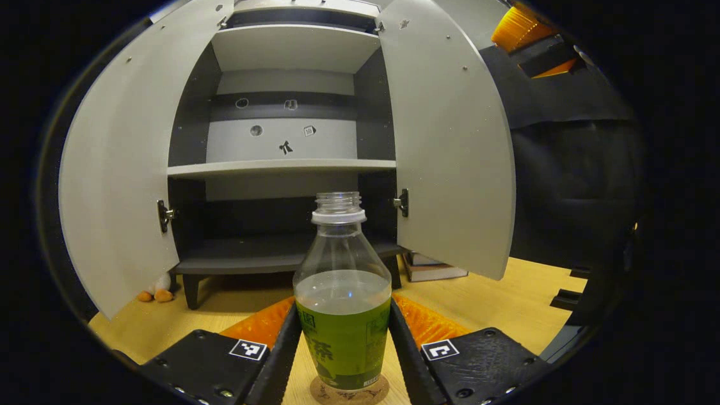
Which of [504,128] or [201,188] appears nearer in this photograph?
[504,128]

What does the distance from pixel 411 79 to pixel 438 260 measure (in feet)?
1.239

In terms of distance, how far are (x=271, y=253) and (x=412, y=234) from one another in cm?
29.3

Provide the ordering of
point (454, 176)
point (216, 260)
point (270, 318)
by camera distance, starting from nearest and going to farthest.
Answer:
point (270, 318), point (454, 176), point (216, 260)

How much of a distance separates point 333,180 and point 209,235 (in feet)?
1.425

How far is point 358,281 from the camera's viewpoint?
0.102 m

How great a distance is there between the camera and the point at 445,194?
296 millimetres

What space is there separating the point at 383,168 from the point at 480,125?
0.233 m

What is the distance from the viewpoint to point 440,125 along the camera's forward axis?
0.286 m

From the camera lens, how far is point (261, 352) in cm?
5.8

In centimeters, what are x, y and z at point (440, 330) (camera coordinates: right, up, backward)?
(4.4, -7.7, -8.4)

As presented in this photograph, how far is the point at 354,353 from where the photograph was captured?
9.6 centimetres

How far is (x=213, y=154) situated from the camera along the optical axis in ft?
1.593

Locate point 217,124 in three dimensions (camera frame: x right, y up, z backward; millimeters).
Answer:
(-425, 273, -475)

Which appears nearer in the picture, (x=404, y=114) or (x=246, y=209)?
(x=404, y=114)

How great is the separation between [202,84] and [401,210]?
23.71 inches

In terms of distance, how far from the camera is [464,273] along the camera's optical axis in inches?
18.41

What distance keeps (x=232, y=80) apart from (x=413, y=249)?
76.4cm

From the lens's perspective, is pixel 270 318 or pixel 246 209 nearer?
pixel 270 318

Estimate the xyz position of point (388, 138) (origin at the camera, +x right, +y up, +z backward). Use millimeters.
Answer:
(65, 166, -451)

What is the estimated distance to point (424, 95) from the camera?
0.998 ft

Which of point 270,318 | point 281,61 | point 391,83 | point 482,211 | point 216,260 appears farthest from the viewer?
point 281,61

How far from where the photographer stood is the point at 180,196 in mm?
299
